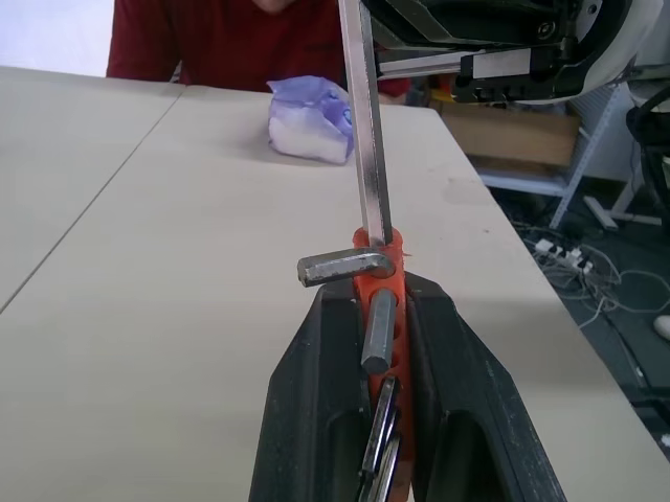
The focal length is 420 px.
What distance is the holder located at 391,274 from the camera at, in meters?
0.078 meters.
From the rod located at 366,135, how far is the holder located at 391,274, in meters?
The distance is about 0.026 meters.
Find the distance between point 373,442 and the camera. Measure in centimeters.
6.3 centimeters, roughly.
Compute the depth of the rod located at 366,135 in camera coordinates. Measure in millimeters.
Somewhere near 77 millimeters.
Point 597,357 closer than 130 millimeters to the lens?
no
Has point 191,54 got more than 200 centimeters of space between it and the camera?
no
